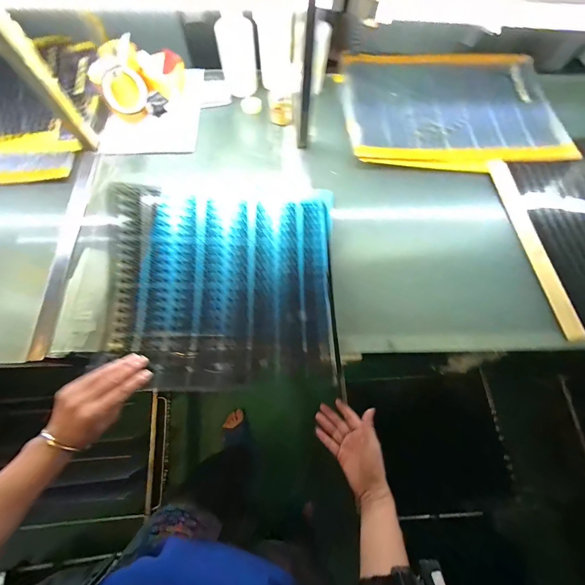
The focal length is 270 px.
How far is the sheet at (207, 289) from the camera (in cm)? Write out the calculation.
Edges: (109, 289), (332, 289)
Physical size: about 37.6 cm
Size in the image = 332 - 109 = 223 px
Distance = focal length * physical size / size in the image = 270 * 37.6 / 223 = 45.5 cm
